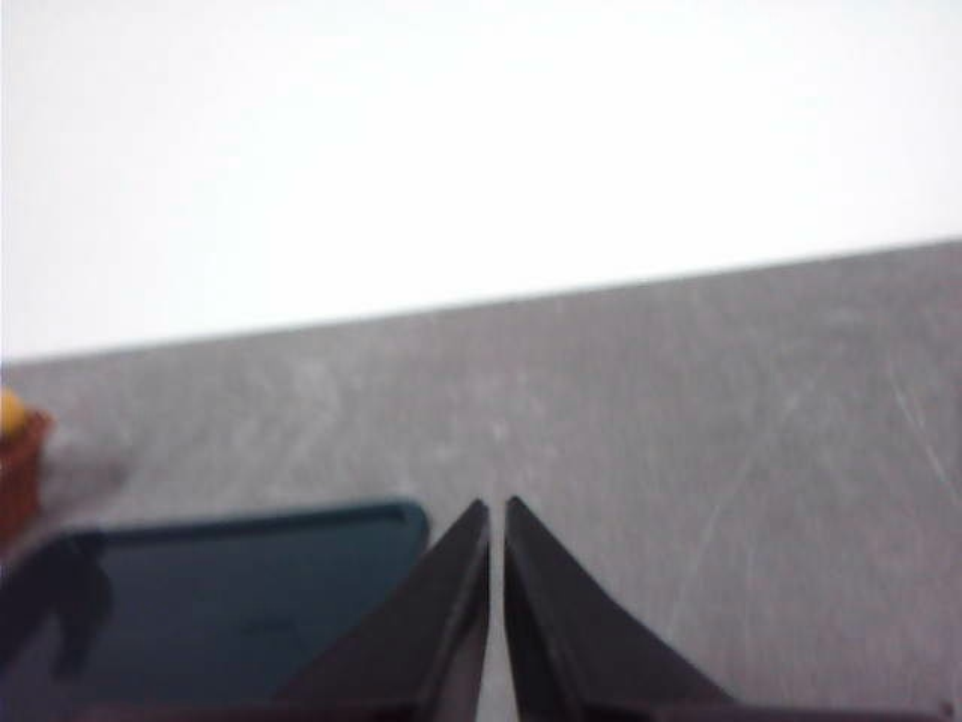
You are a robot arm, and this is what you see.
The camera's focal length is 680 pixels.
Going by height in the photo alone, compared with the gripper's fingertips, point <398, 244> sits higher.
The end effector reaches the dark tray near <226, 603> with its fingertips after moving 150 mm left, 194 mm down and 202 mm forward.
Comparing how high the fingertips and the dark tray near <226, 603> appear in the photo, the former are higher.
